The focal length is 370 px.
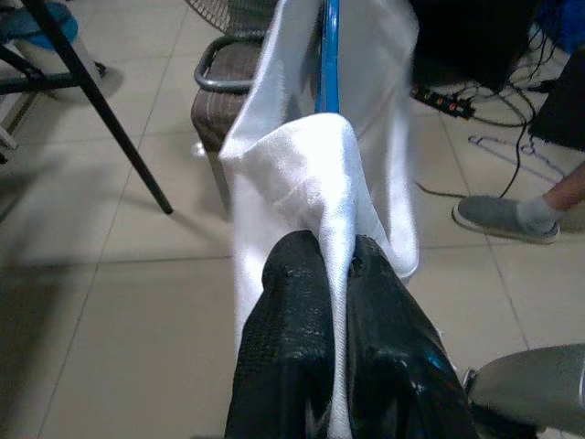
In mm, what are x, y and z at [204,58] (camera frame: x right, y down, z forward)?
(-213, -385, 862)

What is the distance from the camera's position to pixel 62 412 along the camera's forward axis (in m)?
0.869

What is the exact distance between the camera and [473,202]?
105.3 centimetres

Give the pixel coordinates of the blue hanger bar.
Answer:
(330, 55)

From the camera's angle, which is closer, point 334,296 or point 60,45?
point 334,296

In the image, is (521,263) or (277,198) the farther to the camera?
(521,263)

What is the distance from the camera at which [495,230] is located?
1025 millimetres

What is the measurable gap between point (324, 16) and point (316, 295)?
127 millimetres

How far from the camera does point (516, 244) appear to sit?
1.012 meters

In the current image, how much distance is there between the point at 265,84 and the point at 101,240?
44.39 inches

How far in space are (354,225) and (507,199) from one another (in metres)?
1.125

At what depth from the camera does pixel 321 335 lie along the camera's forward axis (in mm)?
61

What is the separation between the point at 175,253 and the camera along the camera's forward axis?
1.060m

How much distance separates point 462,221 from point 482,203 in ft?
0.241

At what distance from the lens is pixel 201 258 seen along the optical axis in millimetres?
1042

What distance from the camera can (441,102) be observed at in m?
1.346

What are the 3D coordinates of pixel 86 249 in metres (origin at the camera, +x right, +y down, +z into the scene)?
(-0.623, 0.079, 1.099)
